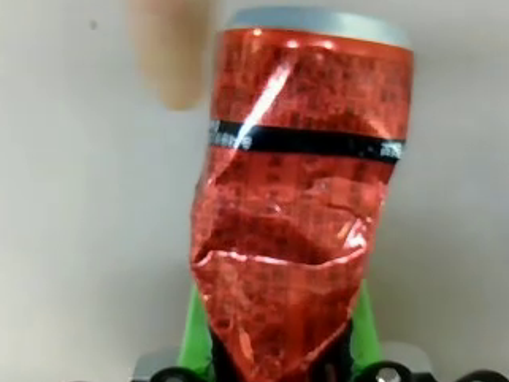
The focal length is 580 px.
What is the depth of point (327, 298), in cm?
13.4
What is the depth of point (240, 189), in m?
0.134
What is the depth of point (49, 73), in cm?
20.9
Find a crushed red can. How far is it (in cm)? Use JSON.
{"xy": [311, 92], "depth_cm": 12.8}
